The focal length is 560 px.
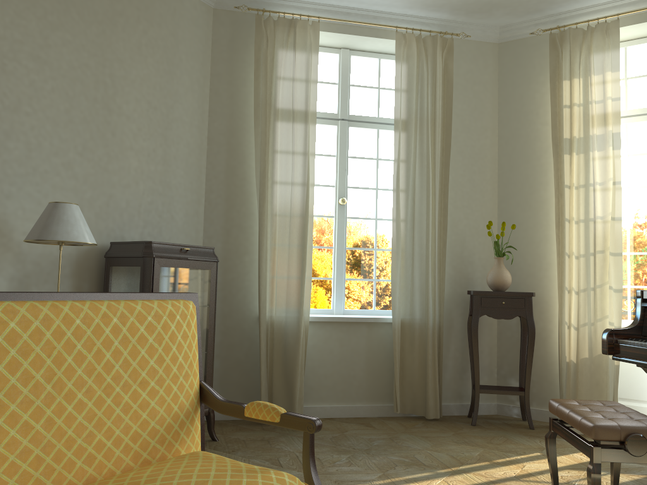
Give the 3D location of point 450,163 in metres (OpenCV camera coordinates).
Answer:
(1.18, -0.73, 5.19)

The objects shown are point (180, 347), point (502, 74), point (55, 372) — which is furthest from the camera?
point (502, 74)

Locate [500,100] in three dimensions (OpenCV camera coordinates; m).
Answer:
(1.68, -1.35, 5.32)

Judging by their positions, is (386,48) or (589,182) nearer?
(589,182)

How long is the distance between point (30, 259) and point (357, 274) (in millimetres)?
2798

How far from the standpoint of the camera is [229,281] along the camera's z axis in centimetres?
471

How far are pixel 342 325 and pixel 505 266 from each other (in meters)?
1.62

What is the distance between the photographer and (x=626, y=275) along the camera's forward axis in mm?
4904

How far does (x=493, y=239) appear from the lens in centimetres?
489

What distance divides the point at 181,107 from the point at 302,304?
188 centimetres

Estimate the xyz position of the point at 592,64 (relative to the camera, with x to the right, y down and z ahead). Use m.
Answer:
(2.29, -1.52, 4.77)

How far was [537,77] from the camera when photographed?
515 centimetres

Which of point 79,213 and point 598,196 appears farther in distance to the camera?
point 598,196

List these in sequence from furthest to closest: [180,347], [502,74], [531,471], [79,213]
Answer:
[502,74] > [531,471] > [79,213] > [180,347]

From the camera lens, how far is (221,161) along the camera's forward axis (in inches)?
188

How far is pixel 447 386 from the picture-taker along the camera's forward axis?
198 inches

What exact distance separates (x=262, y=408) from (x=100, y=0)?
3.31 m

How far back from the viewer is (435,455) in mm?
3809

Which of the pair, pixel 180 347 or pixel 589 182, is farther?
pixel 589 182

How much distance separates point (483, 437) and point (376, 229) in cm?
206

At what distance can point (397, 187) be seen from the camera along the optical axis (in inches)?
192

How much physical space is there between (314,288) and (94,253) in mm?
2032

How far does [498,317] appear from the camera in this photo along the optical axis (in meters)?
4.70
